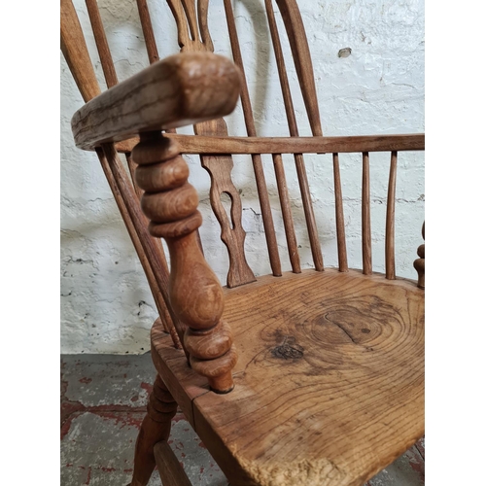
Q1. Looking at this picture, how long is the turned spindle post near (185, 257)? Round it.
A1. around 24 cm

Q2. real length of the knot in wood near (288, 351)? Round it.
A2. around 4 cm

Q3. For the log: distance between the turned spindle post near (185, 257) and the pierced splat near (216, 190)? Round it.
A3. around 34 cm

